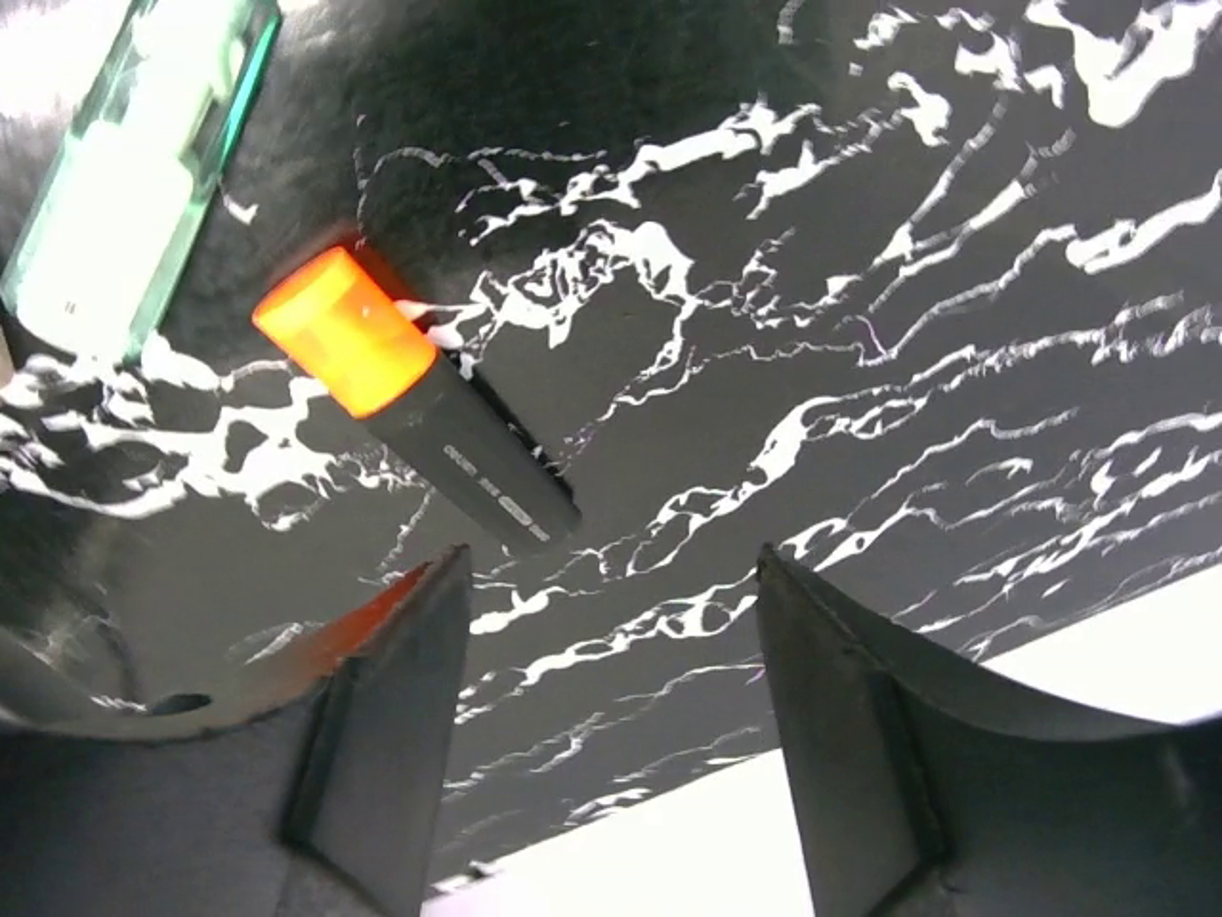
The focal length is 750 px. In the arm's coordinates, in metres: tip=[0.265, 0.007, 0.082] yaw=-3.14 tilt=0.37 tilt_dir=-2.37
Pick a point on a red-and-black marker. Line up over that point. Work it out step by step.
Red-and-black marker: pixel (430, 411)
Where the gripper would land: (539, 386)
Offset right in the picture ≈ -0.030 m
Offset up in the picture ≈ 0.006 m, ignoring height (the point only appears below the landing spot because of the viewpoint)
Picture right, in the arm's axes = (cos(yaw), sin(yaw)) = (cos(-3.14), sin(-3.14)) = (-1.000, -0.002)
Picture up, in the arm's axes = (-sin(yaw), cos(yaw)) = (0.002, -1.000)
Move = offset right × picture right + offset up × picture up = -0.030 × (-1.000, -0.002) + 0.006 × (0.002, -1.000) = (0.030, -0.006) m
New position = tip + move = (0.265, 0.007) + (0.030, -0.006) = (0.295, 0.001) m
Distance to move = √(0.030² + (-0.006)²) = 0.031 m
Lined up already (within 0.02 m)? 0.031 ≥ 0.02, so no
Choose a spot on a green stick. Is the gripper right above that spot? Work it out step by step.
Green stick: pixel (144, 172)
Where the gripper would land: (539, 386)
Offset right in the picture ≈ -0.076 m
Offset up in the picture ≈ 0.067 m
Picture right, in the arm's axes = (cos(yaw), sin(yaw)) = (cos(-3.14), sin(-3.14)) = (-1.000, -0.002)
Picture up, in the arm's axes = (-sin(yaw), cos(yaw)) = (0.002, -1.000)
Move = offset right × picture right + offset up × picture up = -0.076 × (-1.000, -0.002) + 0.067 × (0.002, -1.000) = (0.076, -0.067) m
New position = tip + move = (0.265, 0.007) + (0.076, -0.067) = (0.341, -0.060) m
Distance to move = √(0.076² + (-0.067)²) = 0.101 m
Lined up (within 0.02 m)? 0.101 ≥ 0.02, so no
